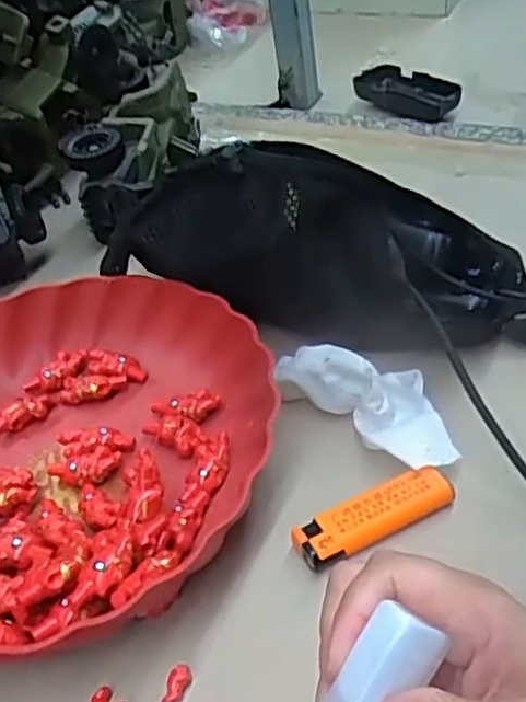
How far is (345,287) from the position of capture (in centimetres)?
41.9

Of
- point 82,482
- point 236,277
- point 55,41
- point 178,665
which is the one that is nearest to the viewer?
point 178,665

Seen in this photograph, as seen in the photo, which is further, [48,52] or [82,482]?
[48,52]

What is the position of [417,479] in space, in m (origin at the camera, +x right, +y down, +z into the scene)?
(0.076, 0.063, 0.357)

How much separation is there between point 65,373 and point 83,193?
173mm

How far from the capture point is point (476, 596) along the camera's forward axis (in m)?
0.229

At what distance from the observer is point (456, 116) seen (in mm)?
705

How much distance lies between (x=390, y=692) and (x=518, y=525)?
159 millimetres

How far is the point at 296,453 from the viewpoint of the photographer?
1.323 ft

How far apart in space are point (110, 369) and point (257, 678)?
21.9 centimetres

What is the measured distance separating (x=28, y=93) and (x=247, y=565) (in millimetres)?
478

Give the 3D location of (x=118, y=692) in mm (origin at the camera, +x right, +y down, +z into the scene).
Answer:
(-62, 148, 312)

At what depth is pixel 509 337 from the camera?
1.432 feet

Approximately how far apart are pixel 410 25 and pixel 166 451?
79.6 centimetres

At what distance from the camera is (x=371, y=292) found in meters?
0.413

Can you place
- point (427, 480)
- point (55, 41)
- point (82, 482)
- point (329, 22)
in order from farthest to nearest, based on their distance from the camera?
point (329, 22), point (55, 41), point (82, 482), point (427, 480)

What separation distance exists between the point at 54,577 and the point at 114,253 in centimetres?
24.0

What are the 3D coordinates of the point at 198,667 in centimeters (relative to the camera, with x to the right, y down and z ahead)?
(-2.8, 13.8, 31.3)

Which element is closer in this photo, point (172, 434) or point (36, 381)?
point (172, 434)

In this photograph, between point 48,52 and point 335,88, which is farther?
point 335,88

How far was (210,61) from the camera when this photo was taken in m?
0.963

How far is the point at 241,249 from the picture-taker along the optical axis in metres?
0.419

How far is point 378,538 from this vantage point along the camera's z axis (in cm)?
34.1
